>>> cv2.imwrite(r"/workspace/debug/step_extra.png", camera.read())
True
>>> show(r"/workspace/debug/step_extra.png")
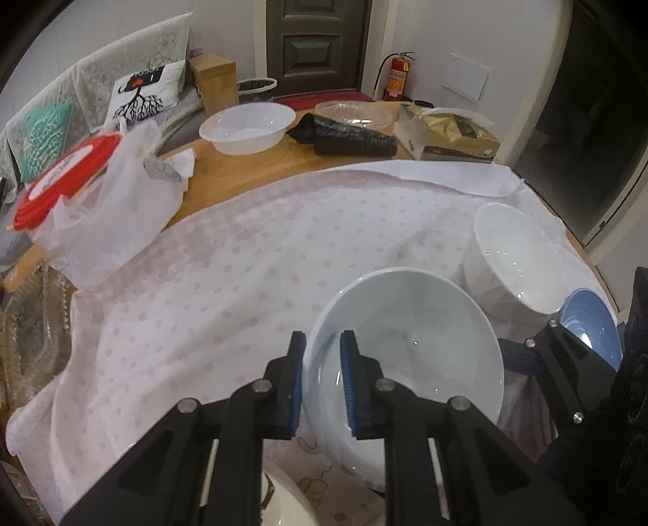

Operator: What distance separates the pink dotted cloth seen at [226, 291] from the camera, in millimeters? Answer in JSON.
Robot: {"estimate_mm": 193}
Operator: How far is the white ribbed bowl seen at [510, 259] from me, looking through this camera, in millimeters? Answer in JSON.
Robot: {"estimate_mm": 214}
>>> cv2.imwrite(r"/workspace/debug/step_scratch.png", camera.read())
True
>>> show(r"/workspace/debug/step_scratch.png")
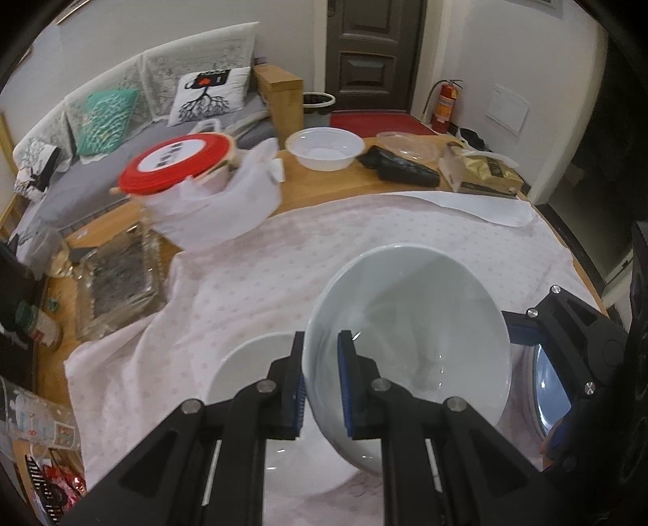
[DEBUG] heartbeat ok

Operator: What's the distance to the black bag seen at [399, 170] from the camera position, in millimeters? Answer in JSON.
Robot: {"estimate_mm": 373}
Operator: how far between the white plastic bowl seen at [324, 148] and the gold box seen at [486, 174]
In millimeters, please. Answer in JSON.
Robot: {"estimate_mm": 318}
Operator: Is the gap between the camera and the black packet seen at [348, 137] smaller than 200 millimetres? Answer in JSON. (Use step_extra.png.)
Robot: {"estimate": false}
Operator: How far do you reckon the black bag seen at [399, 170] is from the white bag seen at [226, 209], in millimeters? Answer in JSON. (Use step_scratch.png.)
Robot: {"estimate_mm": 281}
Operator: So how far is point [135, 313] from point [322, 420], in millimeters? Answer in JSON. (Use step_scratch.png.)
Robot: {"estimate_mm": 255}
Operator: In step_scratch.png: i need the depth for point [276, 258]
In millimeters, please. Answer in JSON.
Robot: {"estimate_mm": 302}
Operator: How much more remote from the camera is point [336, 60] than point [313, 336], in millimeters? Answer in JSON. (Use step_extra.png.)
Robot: {"estimate_mm": 1317}
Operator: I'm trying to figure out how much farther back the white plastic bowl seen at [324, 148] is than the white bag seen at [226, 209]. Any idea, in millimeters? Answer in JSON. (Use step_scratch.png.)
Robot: {"estimate_mm": 198}
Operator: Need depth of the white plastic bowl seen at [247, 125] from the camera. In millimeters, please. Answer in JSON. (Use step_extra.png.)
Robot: {"estimate_mm": 338}
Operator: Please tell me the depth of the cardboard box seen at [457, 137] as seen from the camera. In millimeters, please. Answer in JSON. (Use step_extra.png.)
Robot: {"estimate_mm": 277}
